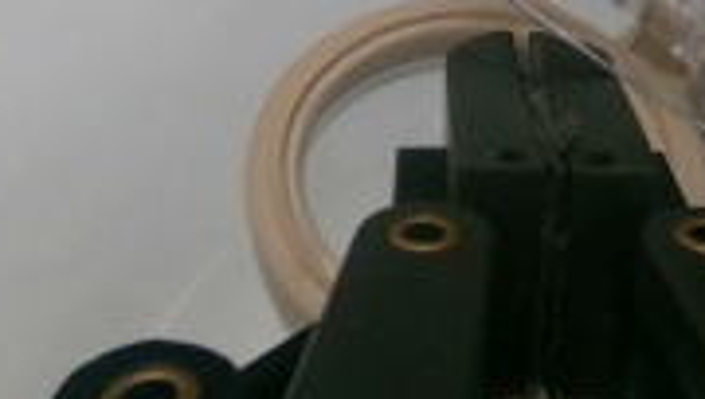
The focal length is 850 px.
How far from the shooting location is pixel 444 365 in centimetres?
6.2

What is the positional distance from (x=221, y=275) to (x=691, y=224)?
182 millimetres

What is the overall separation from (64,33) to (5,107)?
0.034m

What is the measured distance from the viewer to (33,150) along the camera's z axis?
0.889 feet

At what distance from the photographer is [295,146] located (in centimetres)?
15.0

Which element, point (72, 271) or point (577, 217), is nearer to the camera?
point (577, 217)

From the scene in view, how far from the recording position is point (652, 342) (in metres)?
0.077

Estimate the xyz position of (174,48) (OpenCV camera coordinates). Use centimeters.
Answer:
(-5.8, -5.1, 29.1)

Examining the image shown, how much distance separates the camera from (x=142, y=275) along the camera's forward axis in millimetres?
245

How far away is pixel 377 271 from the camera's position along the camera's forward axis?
0.241 ft

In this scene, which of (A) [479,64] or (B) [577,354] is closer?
(B) [577,354]

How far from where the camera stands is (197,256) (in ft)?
0.811

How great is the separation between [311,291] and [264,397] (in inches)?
2.52

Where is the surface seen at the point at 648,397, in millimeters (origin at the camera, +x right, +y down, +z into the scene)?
(27, 18, 78)

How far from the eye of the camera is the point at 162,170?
10.39 inches

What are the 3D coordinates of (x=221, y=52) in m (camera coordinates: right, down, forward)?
(-0.043, -0.049, 0.288)

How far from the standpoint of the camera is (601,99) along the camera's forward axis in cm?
9.8

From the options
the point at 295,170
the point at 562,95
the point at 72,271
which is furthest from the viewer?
the point at 72,271

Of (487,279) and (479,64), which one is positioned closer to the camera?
(487,279)

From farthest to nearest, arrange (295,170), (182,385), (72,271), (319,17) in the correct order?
(319,17), (72,271), (295,170), (182,385)

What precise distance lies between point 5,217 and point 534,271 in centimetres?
21.0

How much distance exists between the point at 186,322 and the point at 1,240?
6.1 cm
